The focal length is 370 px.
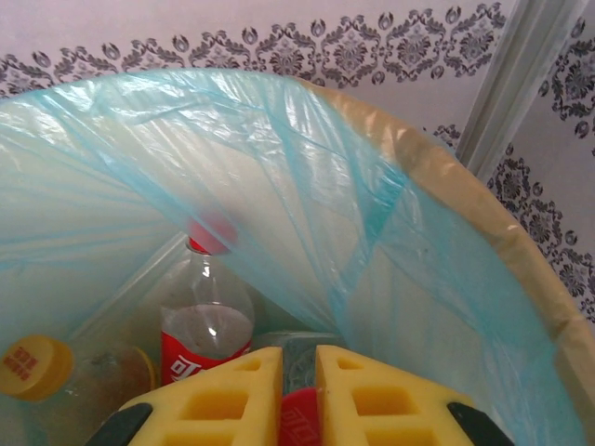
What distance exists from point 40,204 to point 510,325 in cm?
20.7

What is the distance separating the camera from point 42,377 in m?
0.18

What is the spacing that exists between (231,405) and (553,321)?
8.4 cm

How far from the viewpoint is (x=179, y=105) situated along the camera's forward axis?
6.65 inches

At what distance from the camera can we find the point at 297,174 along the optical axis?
0.575 feet

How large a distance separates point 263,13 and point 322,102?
0.653ft

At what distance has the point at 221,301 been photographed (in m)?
0.24

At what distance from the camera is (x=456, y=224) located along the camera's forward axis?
0.404 feet

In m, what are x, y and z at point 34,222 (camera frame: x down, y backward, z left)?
(-0.002, -0.180, 0.131)

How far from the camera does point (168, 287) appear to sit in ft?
0.80

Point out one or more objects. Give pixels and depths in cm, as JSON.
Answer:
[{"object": "yellow-capped bottle", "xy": [42, 367], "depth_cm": 18.3}, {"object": "red-capped bottle", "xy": [207, 321], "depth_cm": 23.9}, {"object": "liner", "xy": [307, 186], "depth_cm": 17.7}]

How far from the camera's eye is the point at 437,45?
339 millimetres

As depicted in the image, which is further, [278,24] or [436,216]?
[278,24]

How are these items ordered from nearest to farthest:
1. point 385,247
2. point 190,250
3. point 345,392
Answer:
point 345,392
point 385,247
point 190,250

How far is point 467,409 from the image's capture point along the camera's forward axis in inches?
2.43

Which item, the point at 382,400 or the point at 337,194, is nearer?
the point at 382,400

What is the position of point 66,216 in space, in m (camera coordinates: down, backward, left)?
(-0.006, -0.190, 0.121)

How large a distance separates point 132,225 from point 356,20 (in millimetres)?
251
